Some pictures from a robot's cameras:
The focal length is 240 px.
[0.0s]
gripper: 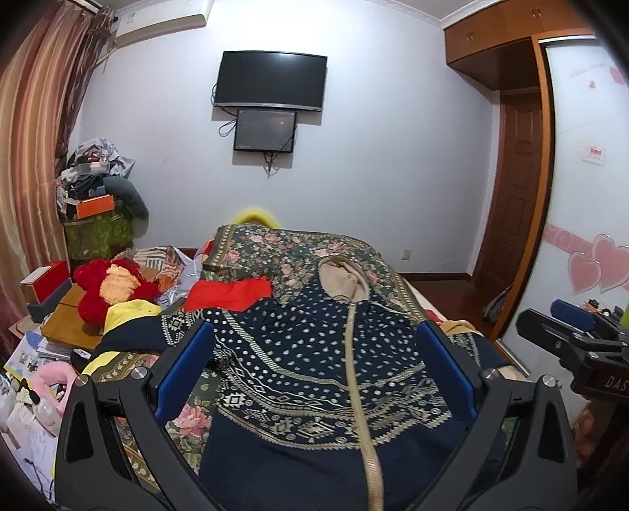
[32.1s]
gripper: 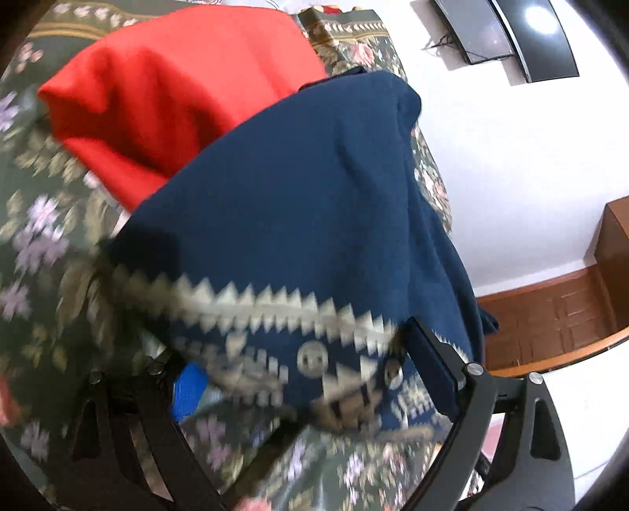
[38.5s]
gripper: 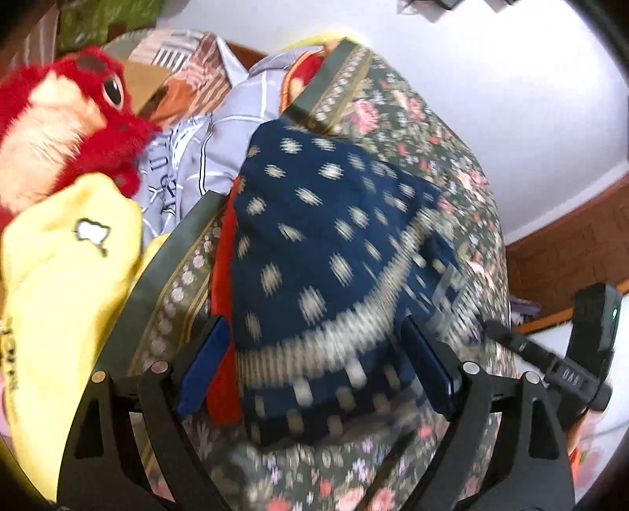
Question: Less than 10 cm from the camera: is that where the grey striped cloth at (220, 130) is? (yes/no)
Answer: no

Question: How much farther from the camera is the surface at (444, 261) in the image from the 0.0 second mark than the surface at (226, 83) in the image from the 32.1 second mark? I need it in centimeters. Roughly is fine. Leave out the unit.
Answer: 205

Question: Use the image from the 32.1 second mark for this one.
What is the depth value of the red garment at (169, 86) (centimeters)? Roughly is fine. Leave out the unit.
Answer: 6

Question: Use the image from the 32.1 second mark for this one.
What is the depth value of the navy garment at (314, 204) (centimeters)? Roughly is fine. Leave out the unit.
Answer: 9

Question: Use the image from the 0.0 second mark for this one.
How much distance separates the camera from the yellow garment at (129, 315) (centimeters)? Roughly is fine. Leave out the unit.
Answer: 47

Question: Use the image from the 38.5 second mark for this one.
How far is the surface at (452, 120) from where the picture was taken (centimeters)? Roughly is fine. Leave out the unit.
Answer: 107

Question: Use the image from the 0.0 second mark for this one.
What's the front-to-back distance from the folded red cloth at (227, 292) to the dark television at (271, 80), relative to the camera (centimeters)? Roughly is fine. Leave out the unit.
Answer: 66

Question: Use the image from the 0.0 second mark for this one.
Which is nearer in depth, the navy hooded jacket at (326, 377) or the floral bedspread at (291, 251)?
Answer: navy hooded jacket

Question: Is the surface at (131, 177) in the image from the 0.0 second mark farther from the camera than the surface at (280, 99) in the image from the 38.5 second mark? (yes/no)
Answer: yes

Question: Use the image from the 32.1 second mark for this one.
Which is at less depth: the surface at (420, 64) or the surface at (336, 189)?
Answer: surface at (336, 189)

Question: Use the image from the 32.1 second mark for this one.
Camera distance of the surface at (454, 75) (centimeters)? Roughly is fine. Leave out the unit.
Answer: 82

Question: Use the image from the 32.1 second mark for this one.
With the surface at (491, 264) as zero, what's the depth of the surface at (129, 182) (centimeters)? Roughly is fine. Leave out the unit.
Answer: -160

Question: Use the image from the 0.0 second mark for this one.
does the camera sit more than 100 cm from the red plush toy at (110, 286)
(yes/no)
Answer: no

